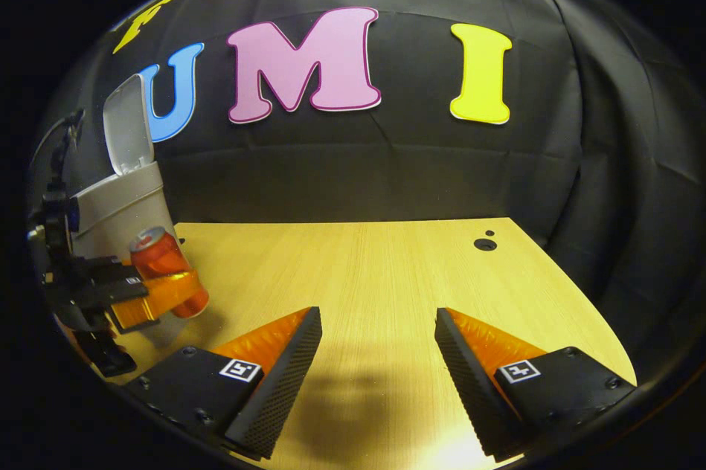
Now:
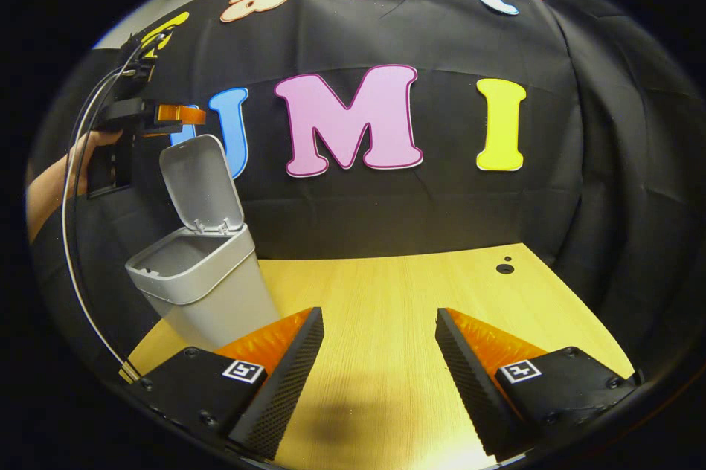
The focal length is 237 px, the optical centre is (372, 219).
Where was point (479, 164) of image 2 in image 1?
[453, 111]
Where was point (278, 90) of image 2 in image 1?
[230, 39]
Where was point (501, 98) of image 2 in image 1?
[480, 44]
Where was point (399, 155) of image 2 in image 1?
[353, 95]
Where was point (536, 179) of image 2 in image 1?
[525, 142]
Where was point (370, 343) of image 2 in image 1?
hidden
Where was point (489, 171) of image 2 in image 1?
[467, 121]
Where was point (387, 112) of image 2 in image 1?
[341, 50]
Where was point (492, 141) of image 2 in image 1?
[469, 87]
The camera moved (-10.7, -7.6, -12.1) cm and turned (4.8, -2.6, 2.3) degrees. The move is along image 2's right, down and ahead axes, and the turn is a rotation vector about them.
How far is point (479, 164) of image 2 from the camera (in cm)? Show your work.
Match in image 1: (453, 111)
Lens distortion: too large to triangulate
Depth by eye ≈ 63.6 cm
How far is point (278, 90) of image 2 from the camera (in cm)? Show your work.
Match in image 1: (230, 39)
Lens distortion: too large to triangulate
Depth by eye ≈ 51.7 cm
